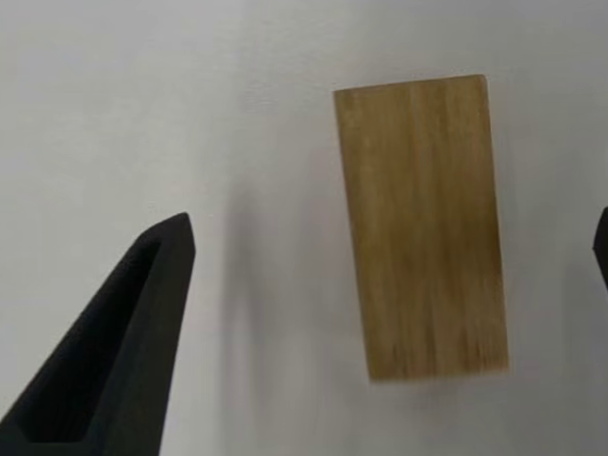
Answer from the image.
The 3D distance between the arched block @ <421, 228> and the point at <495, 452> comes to 0.07 m.
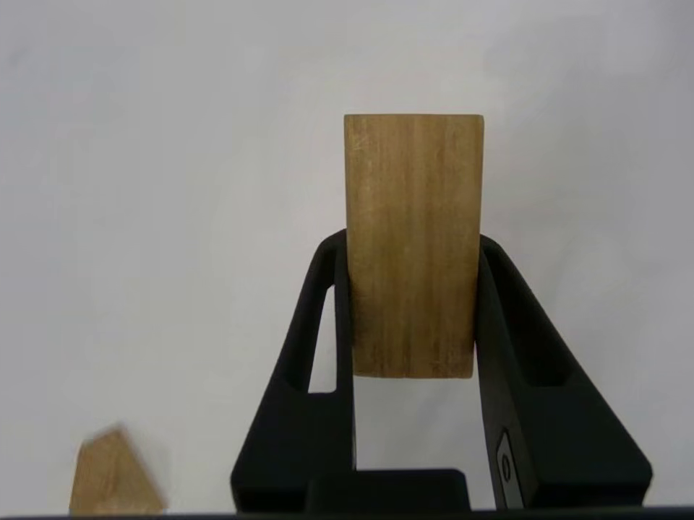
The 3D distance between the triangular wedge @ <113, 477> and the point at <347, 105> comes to 0.20 m.
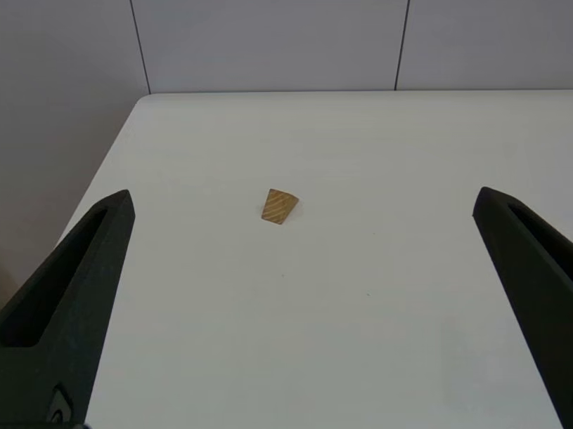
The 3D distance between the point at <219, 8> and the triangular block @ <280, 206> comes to 0.35 m.
